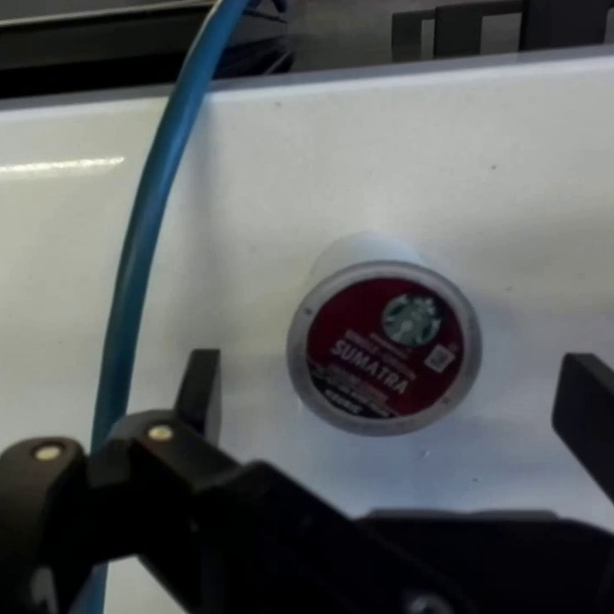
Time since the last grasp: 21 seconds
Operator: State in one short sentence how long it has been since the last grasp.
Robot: It has been 21 seconds since the last grasp.
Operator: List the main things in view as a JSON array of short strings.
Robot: ["coffee pod", "blue cable", "white surface", "black gripper"]
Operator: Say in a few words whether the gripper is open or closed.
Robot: It is open
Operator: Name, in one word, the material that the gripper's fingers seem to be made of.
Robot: Plastic
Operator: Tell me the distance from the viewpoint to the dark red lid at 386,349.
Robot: About 15.8 cm.
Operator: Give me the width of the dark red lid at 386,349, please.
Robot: About 4.8 cm.
